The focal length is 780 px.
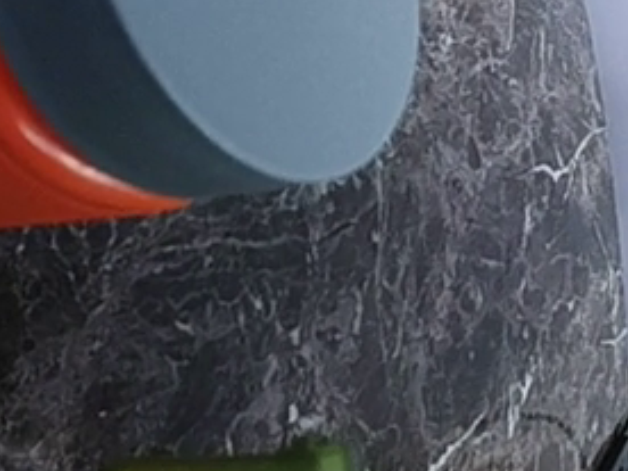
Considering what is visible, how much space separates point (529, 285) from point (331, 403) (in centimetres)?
20.1

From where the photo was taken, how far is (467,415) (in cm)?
35.0

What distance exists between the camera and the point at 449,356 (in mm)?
336

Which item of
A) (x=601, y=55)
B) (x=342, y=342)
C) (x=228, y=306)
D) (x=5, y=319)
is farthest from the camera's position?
(x=601, y=55)

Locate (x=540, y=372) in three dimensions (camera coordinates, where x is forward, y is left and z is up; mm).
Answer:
(436, -131, -79)

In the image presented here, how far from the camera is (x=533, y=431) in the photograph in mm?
425

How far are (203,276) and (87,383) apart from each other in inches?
1.90

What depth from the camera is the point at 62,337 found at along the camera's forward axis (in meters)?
0.173

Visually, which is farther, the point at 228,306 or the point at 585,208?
the point at 585,208

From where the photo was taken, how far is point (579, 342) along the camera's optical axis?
0.501 meters

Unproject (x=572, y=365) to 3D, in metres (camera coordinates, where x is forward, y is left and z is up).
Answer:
(0.486, -0.168, -0.085)

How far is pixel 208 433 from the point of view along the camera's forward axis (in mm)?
211

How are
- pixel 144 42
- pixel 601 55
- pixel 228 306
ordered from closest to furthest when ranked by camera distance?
1. pixel 144 42
2. pixel 228 306
3. pixel 601 55

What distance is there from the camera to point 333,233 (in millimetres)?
266

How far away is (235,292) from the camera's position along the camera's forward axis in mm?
224

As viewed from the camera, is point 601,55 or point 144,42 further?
point 601,55

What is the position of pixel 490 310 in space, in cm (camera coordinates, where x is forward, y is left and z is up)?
(37.6, -8.6, -3.7)

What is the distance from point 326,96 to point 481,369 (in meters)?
0.312

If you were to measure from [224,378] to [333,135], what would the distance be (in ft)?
0.507

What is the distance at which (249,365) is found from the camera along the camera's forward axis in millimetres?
227

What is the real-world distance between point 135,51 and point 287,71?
0.057 ft

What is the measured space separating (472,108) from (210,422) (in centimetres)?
22.3

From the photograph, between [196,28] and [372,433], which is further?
[372,433]
